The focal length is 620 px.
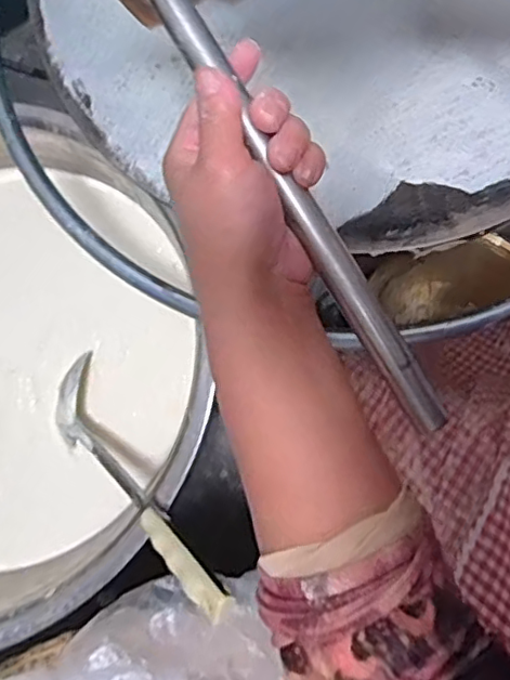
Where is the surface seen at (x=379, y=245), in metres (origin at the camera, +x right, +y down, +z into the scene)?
(0.099, -0.076, 0.470)

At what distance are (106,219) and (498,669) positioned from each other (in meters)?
0.639

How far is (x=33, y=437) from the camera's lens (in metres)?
0.805

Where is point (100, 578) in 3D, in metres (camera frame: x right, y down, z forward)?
(-0.138, 0.213, 0.676)

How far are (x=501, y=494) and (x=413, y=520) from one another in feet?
0.624

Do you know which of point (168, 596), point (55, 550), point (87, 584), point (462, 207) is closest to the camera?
point (462, 207)

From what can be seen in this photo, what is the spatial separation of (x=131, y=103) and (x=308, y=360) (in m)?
0.325

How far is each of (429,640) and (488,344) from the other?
449mm

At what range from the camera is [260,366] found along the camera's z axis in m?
0.281

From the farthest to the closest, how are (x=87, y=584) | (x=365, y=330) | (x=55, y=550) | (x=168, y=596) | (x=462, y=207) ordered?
1. (x=55, y=550)
2. (x=87, y=584)
3. (x=168, y=596)
4. (x=462, y=207)
5. (x=365, y=330)

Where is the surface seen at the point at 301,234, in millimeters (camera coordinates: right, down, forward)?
(23, -51, 285)

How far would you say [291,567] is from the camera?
292 millimetres

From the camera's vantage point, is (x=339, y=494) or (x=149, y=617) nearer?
(x=339, y=494)

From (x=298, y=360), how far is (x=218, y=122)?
0.373 ft

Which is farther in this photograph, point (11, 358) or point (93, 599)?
point (11, 358)

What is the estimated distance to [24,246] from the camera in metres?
0.814

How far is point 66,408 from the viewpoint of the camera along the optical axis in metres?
0.754

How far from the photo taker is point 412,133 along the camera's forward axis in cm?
46.8

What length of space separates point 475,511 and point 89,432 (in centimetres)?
44.3

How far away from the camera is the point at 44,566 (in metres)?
0.768

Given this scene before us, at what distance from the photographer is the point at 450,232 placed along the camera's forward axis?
461 mm

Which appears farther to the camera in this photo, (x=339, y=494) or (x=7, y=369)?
(x=7, y=369)

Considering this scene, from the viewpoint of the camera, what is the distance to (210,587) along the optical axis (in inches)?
22.70
